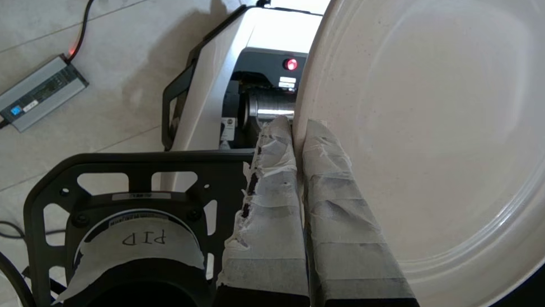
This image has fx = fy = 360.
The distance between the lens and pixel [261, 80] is 35.0 inches.
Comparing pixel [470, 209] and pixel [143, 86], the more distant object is pixel [143, 86].
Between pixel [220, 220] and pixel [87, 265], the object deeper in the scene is pixel [220, 220].
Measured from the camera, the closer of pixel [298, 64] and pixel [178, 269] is pixel [178, 269].
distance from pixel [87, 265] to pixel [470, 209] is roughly 8.4 inches
